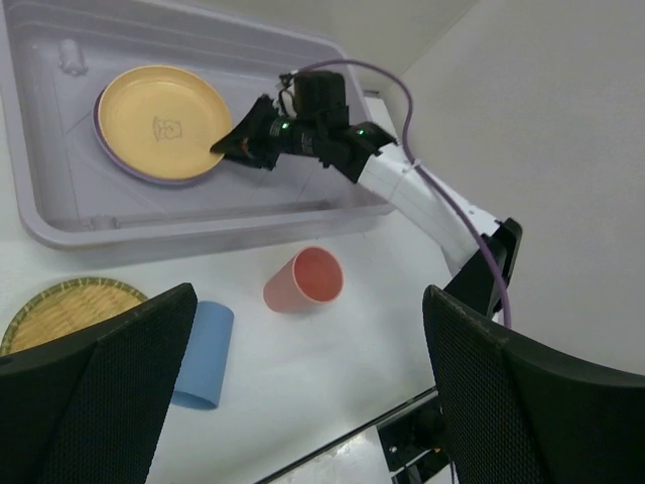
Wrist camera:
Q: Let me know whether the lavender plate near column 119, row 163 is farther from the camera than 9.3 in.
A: Yes
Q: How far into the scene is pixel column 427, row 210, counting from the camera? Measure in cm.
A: About 49.4 cm
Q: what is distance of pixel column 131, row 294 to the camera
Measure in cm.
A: About 53.4 cm
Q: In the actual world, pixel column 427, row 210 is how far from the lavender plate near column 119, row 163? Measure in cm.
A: About 44.3 cm
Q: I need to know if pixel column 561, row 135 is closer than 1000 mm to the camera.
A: Yes
